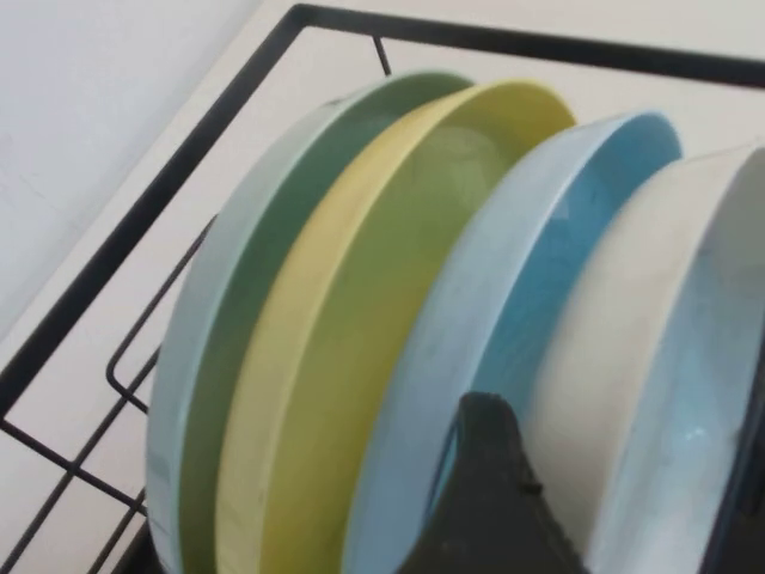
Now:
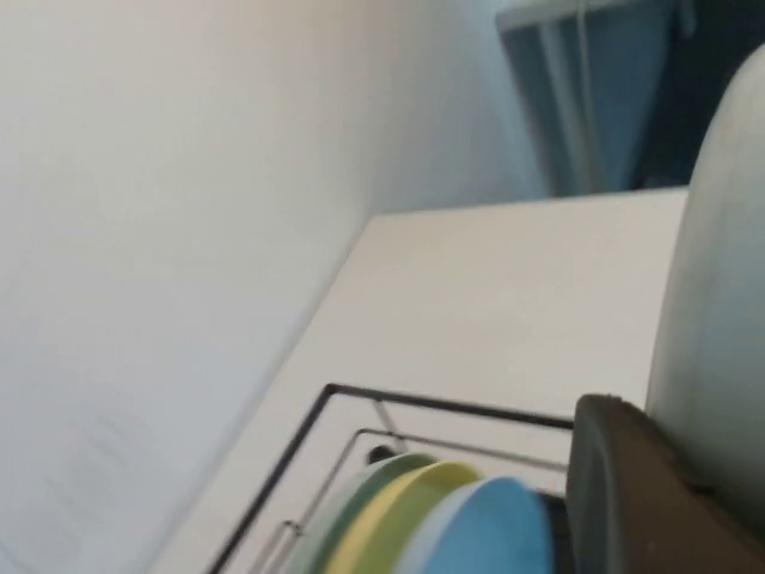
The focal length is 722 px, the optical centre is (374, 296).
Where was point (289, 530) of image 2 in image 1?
[191, 270]
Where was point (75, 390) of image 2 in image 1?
out of view
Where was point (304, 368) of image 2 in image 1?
[233, 67]
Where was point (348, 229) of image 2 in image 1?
out of view
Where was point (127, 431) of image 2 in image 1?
out of view
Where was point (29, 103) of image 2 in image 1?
out of view
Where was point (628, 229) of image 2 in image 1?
out of view
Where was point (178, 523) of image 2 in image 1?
[38, 251]
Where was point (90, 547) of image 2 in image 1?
out of view
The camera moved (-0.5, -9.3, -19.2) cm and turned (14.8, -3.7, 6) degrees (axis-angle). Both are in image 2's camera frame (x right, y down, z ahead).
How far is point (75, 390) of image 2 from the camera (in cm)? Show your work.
Match in image 1: out of view, so can't triangulate
Depth ≈ 58.1 cm
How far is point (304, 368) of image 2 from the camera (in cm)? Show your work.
Match in image 1: (233, 67)
Lens distortion: small
With the camera's turn undone = (233, 67) rotated by (-14.8, 3.7, -6) degrees = (274, 274)
Disparity in y = 274 - 368 = -94 px
Pixels from centre = 274 - 296 = -22 px
Depth = (focal length · move down - pixels from centre · move ahead) / disparity = (722 · (-9.3) - (-22) · (-19.2)) / (-94) = (-6714.6 - 422.4) / (-94) = -7137 / (-94) = 75.9 cm
